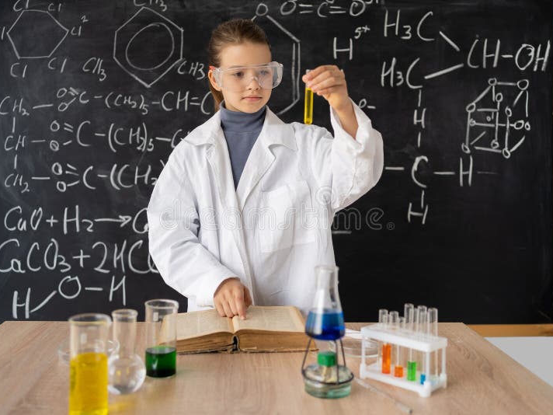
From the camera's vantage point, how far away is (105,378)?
3.01ft

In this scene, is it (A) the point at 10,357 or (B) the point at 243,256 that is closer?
(A) the point at 10,357

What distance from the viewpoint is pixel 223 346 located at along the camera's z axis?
1256 mm

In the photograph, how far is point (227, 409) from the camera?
952mm

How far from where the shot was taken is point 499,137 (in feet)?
8.69

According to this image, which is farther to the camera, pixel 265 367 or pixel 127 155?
pixel 127 155

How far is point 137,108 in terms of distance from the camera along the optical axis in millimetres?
2620

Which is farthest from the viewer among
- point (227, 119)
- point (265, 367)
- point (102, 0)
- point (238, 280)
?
point (102, 0)

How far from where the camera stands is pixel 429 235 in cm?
264

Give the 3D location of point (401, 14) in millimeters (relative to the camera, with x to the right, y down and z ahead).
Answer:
(610, -944, 2618)

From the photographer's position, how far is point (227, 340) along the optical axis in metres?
1.25

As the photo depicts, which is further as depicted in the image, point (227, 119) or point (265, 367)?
point (227, 119)

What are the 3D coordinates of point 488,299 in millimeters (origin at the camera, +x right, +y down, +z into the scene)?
(1048, 456, 2649)

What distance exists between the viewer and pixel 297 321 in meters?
1.34

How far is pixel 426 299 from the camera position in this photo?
265 cm

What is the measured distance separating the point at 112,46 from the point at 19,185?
32.1 inches

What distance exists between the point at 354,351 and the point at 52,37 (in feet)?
7.18

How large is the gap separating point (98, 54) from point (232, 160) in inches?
47.3

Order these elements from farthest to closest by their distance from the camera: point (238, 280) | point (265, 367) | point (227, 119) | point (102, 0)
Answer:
point (102, 0), point (227, 119), point (238, 280), point (265, 367)

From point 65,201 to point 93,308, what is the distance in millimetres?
542

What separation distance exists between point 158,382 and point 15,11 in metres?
2.27

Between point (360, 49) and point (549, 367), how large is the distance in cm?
188

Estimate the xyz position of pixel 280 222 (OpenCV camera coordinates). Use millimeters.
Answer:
(14, 49, 1742)
